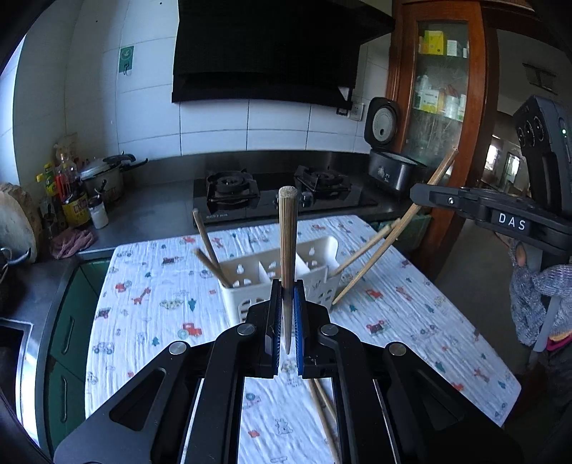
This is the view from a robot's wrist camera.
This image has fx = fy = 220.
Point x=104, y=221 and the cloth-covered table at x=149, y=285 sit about seventeen inches from each other.
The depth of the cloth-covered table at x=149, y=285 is sixteen inches.
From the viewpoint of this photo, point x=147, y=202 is thirty inches away.
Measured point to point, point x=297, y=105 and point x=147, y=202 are thirty-three inches apart.
